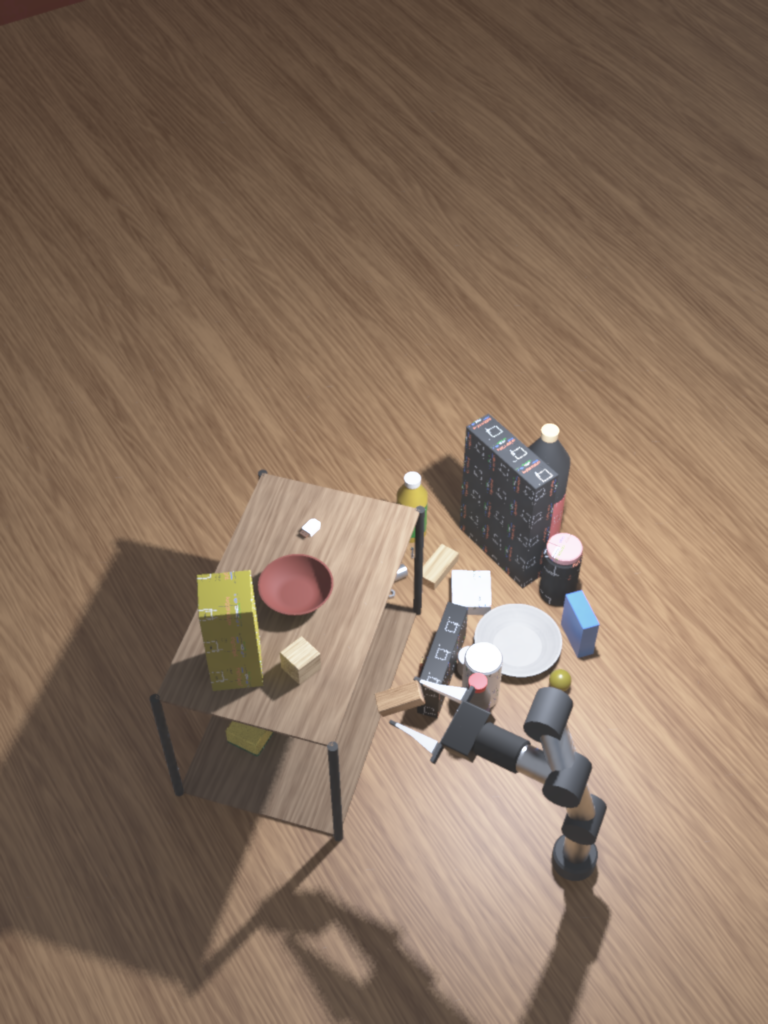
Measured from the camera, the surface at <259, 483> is 2.2 m away.
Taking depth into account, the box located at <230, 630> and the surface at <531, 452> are 0.7 m apart.
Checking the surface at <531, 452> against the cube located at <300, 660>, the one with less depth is the cube located at <300, 660>.
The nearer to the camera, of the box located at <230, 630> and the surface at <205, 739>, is the box located at <230, 630>.
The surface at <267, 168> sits 3.3 m from the camera.
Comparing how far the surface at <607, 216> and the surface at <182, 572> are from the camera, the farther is the surface at <607, 216>.
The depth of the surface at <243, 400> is 2.8 m.
